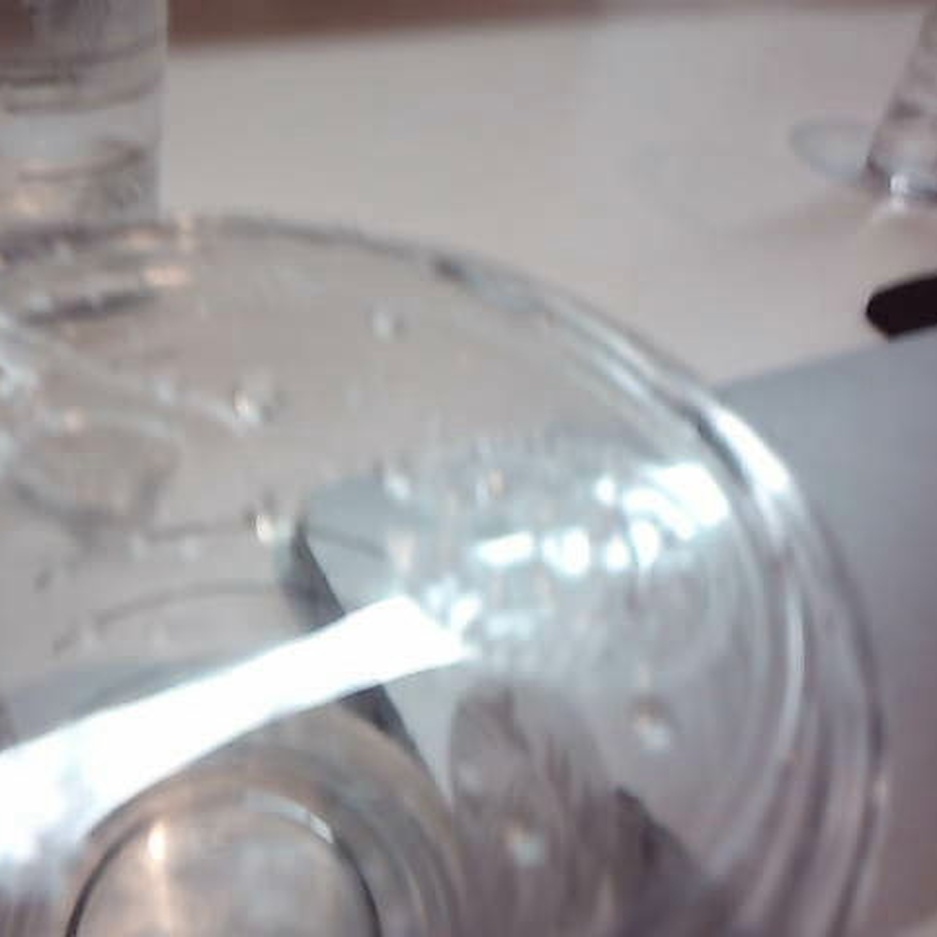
Euclidean distance to the cup at (34, 96) from fingertips: 22.0 centimeters
